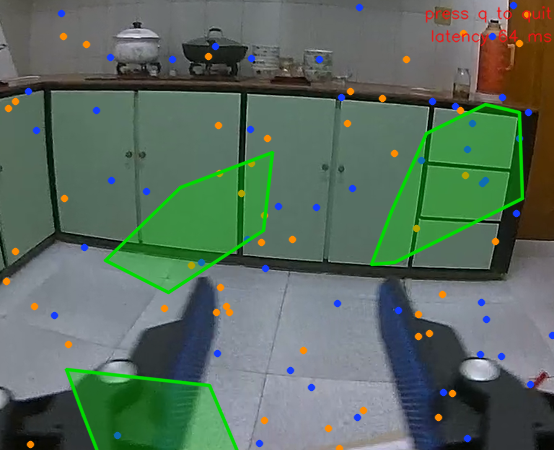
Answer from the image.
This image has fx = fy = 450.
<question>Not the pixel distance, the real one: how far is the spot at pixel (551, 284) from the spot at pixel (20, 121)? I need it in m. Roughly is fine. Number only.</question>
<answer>2.5</answer>
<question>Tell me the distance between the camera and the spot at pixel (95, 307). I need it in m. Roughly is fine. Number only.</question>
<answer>1.5</answer>
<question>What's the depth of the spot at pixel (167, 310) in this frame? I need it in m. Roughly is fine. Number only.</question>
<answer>1.6</answer>
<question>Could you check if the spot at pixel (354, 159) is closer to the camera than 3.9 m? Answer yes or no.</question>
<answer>yes</answer>
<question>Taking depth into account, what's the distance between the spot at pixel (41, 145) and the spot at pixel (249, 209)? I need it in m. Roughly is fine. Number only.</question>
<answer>1.0</answer>
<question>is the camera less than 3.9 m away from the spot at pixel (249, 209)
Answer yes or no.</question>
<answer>yes</answer>
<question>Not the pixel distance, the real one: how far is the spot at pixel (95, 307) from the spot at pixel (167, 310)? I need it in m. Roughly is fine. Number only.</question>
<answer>0.3</answer>
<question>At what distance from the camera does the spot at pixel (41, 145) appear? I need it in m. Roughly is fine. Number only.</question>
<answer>1.8</answer>
